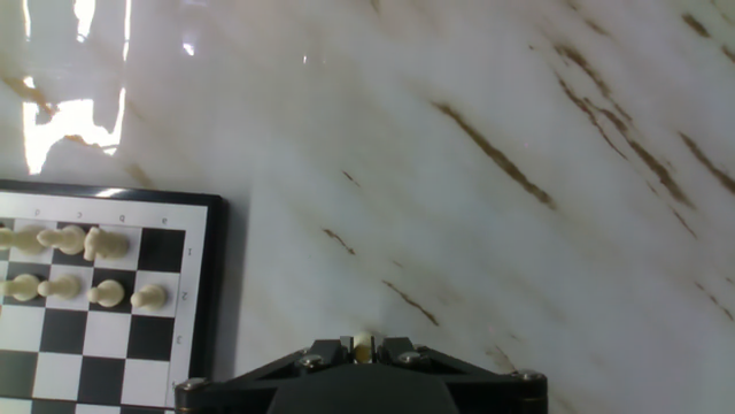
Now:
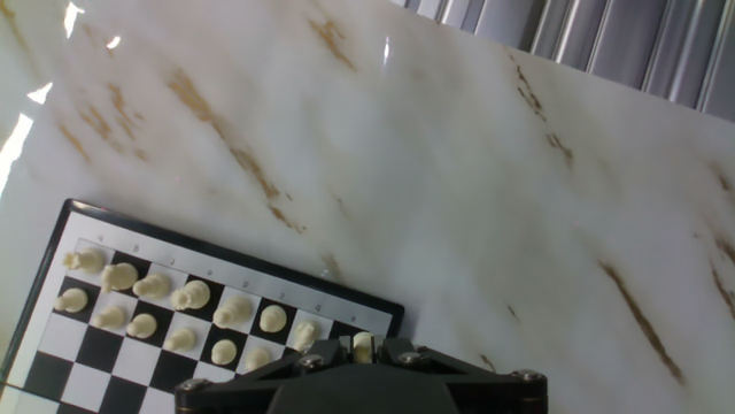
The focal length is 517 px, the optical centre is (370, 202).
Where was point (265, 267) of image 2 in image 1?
[56, 189]
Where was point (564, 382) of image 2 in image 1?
[422, 238]
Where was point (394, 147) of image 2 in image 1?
[181, 34]
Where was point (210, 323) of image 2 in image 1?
[7, 261]
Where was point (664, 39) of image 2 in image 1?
out of view
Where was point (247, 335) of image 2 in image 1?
[49, 265]
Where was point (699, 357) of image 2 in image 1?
[566, 176]
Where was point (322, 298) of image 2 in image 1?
[125, 207]
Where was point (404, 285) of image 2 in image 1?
[224, 177]
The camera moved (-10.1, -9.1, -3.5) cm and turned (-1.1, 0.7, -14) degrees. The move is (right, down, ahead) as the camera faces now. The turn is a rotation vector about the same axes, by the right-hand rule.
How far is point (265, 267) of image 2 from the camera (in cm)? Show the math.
Same point in image 1: (56, 189)
Lens distortion: small
Corrected for the turn = (56, 189) rotated by (1.1, -0.7, 14) degrees = (61, 102)
Shift in x = 61 - 265 = -204 px
Pixels from centre = 61 - 370 = -309 px
Depth = (focal length × move right - pixels from centre × move ahead) / shift = (517 × (-10.1) - (-309) × (-3.5)) / (-204) = (-5221.7 - 1081.5) / (-204) = -6303.2 / (-204) = 30.9 cm
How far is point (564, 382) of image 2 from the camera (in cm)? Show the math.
Same point in image 1: (422, 238)
Lens distortion: small
Corrected for the turn = (422, 238) rotated by (1.1, -0.7, 14) degrees = (407, 239)
Shift in x = 407 - 564 = -157 px
Pixels from centre = 407 - 370 = 37 px
Depth = (focal length × move right - pixels from centre × move ahead) / shift = (517 × (-10.1) - 37 × (-3.5)) / (-157) = (-5221.7 - (-129.5)) / (-157) = -5092.2 / (-157) = 32.4 cm
